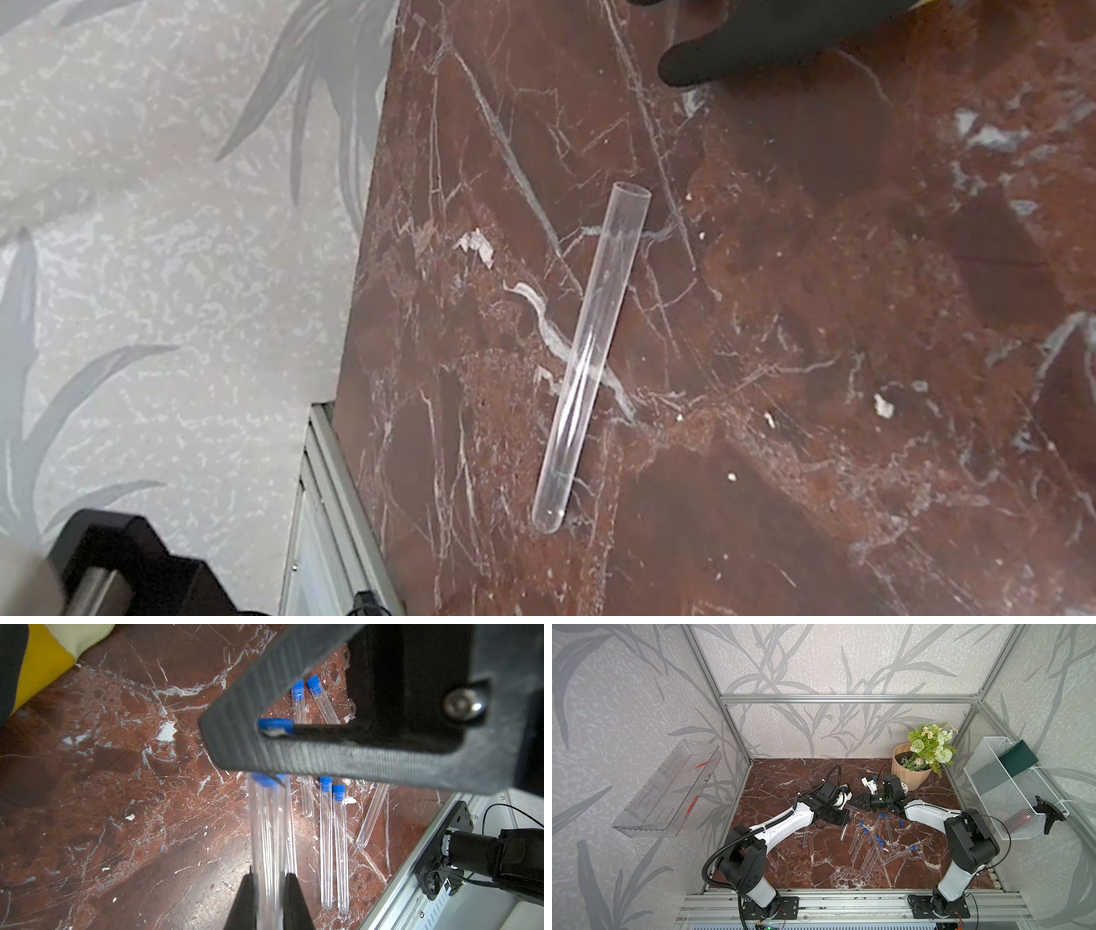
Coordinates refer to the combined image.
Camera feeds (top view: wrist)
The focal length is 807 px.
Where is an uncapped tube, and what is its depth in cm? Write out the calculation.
Location: (589, 357)
Endpoints: (541, 529), (634, 185)
Size in pixels = √((634 - 541)² + (529 - 185)²) = 356 px
Actual size ≈ 15.3 cm
Distance = focal length · actual size / size in pixels = 807 · 15.3 / 356 = 34.7 cm
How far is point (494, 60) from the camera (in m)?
0.453
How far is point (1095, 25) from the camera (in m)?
0.177
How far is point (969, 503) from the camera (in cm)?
19.4
